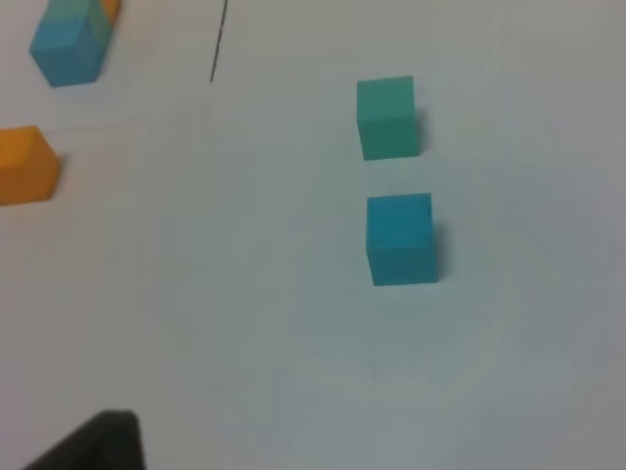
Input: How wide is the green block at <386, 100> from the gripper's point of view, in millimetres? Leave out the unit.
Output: 37
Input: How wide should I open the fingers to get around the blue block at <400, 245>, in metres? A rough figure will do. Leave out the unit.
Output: 0.04
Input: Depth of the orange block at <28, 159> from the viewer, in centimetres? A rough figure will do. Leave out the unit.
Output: 44
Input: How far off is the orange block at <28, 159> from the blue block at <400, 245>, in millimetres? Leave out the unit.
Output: 252
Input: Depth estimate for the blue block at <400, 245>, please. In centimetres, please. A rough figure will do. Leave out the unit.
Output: 37
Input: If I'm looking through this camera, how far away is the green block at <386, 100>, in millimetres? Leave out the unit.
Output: 446
